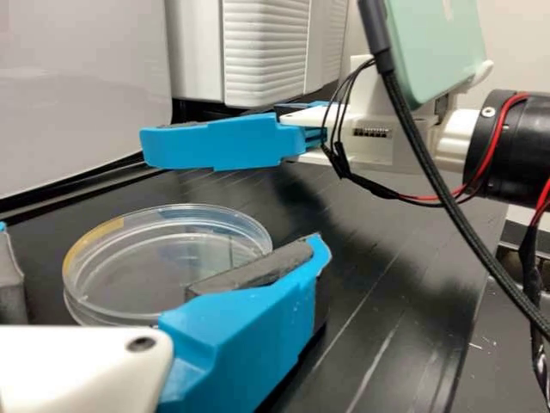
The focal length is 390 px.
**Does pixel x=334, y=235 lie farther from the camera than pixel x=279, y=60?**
no

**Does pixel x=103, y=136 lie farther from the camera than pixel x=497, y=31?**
no

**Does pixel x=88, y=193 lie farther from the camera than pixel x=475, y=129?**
yes

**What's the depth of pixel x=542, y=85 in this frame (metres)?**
about 0.512 metres

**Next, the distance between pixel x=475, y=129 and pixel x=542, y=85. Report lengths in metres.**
about 0.435 metres

